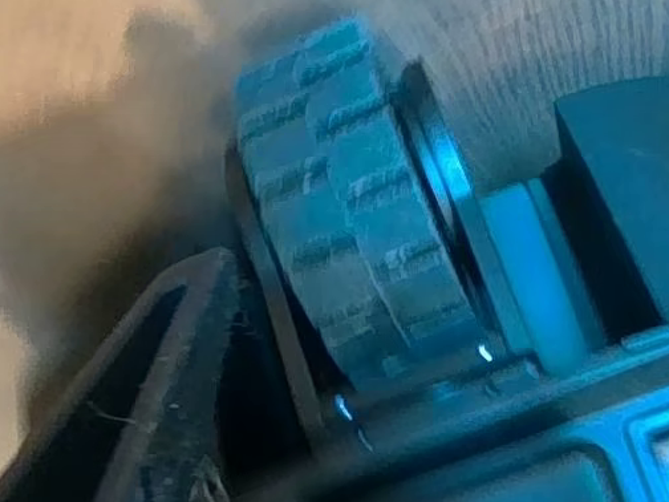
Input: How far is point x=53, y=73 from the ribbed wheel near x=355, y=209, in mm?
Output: 140mm
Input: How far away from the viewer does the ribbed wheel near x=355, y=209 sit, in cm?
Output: 25.7cm
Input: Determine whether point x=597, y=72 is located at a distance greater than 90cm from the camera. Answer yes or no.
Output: no
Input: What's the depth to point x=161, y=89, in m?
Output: 0.354m
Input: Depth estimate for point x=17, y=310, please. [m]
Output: 0.497m
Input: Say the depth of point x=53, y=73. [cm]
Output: 33.1cm
